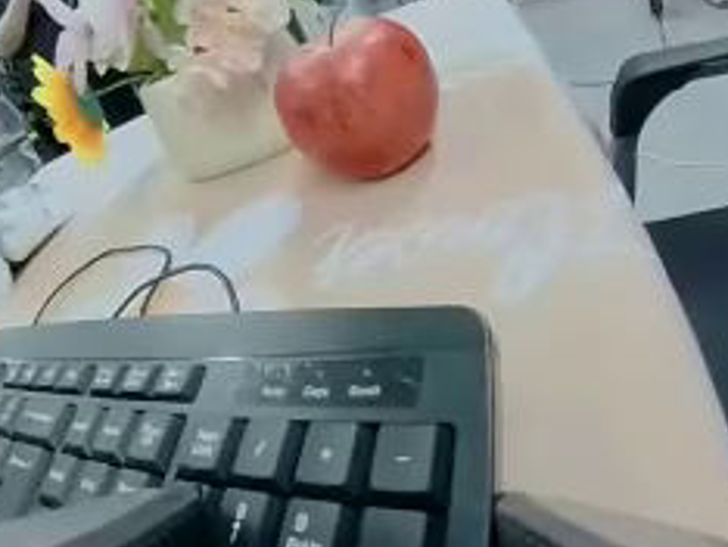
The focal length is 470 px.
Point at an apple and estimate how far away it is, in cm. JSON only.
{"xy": [356, 97], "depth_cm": 19.9}
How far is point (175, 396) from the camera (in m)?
0.149
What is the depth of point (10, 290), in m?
0.354
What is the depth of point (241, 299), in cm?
20.7
